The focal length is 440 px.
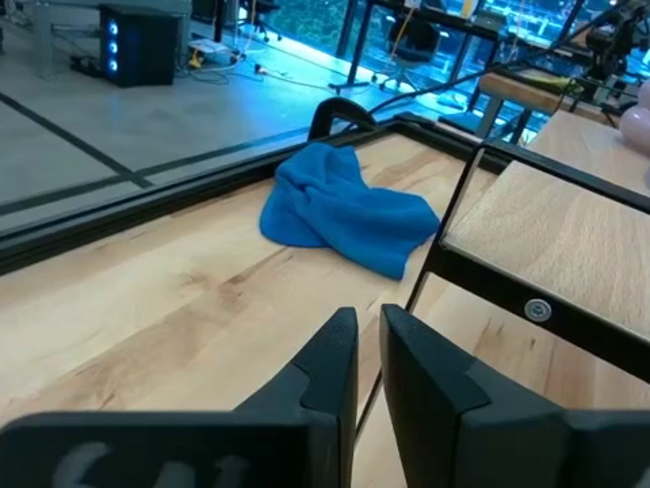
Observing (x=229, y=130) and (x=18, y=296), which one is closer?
(x=18, y=296)

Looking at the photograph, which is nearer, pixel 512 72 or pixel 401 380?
pixel 401 380

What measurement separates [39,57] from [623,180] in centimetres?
359.4

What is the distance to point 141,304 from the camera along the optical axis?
11.25 inches

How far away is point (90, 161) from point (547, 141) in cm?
232.3

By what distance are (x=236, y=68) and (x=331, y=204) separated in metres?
4.229

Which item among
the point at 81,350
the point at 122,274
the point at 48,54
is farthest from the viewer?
the point at 48,54

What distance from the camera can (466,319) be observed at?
353mm

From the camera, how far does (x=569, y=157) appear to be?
0.940ft

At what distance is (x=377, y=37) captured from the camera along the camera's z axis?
4.746 metres

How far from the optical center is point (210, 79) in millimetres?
3773

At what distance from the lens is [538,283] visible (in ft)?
0.433

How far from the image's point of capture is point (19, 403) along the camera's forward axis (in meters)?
0.212

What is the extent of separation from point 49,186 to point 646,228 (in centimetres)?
222.6

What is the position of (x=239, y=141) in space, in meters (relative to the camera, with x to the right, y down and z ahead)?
(-0.551, -0.655, 2.815)

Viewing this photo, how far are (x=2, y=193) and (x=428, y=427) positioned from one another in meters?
2.240

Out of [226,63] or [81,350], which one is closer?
[81,350]

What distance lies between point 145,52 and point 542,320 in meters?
3.546

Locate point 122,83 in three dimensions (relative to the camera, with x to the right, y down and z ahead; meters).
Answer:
(-1.448, -1.147, 3.126)

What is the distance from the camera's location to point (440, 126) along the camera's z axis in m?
0.814

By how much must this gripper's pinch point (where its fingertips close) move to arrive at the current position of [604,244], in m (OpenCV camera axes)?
(0.098, -0.020, 0.059)

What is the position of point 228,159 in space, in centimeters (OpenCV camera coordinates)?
(-56.4, -49.3, 255.9)

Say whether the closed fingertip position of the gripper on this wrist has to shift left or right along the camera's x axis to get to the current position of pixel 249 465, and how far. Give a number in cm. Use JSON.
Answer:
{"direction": "left", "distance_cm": 1.6}

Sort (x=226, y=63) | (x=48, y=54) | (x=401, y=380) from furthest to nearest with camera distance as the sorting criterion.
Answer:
(x=226, y=63)
(x=48, y=54)
(x=401, y=380)

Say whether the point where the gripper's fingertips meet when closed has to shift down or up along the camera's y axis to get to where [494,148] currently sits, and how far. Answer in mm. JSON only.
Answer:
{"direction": "up", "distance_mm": 48}

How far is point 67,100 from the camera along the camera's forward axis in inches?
107.43

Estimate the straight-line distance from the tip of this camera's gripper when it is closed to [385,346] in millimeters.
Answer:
15
